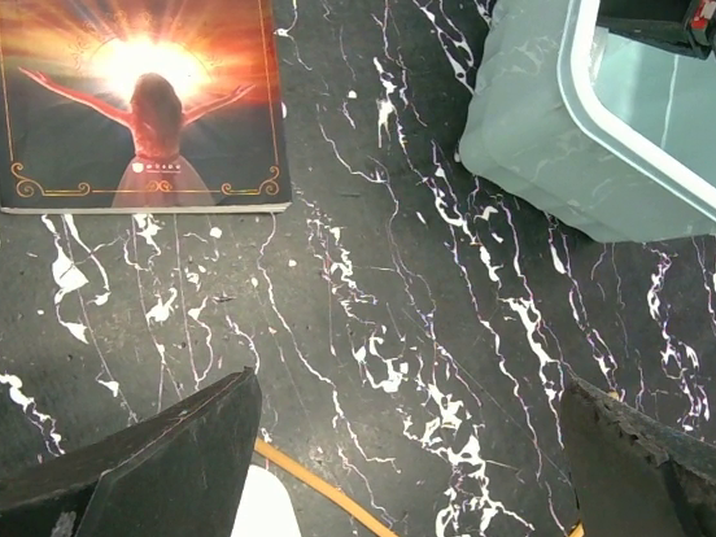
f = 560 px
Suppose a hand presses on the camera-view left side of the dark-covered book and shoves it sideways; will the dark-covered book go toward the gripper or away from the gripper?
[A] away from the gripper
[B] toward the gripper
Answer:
B
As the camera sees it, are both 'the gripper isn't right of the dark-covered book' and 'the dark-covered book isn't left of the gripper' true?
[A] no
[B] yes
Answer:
A
